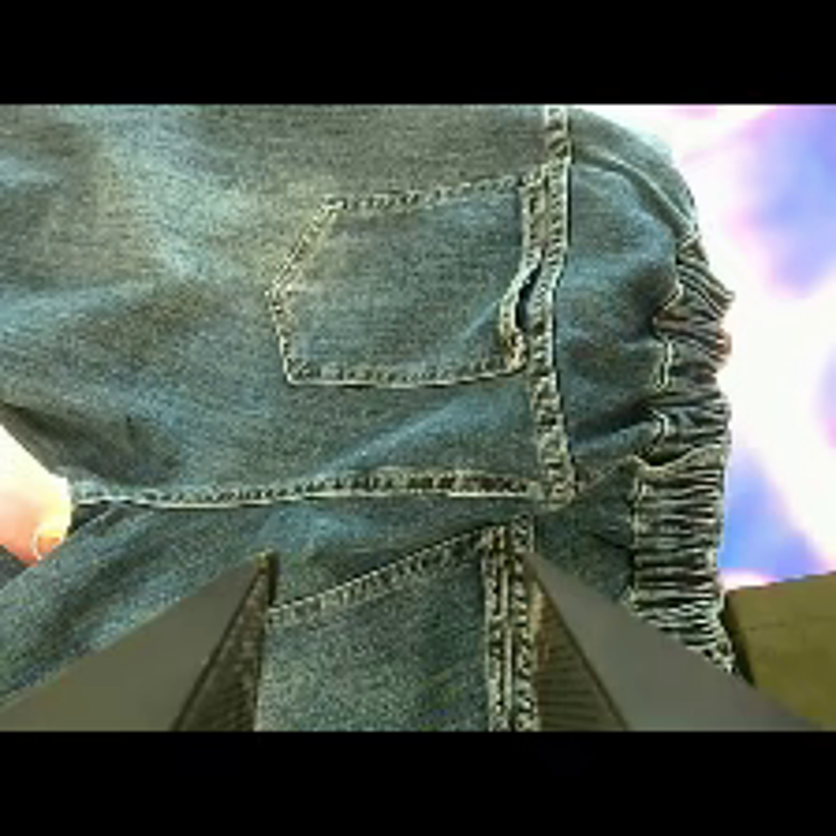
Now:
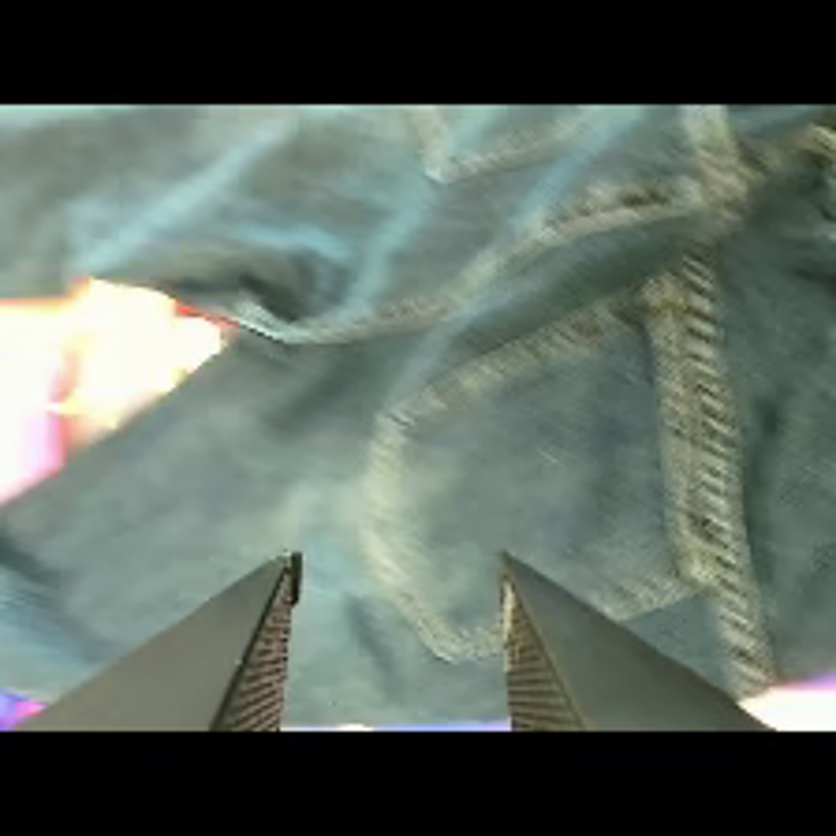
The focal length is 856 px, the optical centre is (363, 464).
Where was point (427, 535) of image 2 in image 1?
hidden
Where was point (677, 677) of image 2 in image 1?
on the gripper
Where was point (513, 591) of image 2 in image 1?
on the gripper
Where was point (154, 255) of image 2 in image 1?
out of view
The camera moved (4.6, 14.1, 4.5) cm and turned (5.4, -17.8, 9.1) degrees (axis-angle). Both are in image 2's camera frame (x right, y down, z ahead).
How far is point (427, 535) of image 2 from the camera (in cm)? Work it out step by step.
Match in image 1: hidden, so can't triangulate
Depth by eye ≈ 39.9 cm
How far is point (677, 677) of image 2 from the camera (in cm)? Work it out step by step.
Match in image 1: it moves with the camera, so can't triangulate
Depth by eye ≈ 11.3 cm
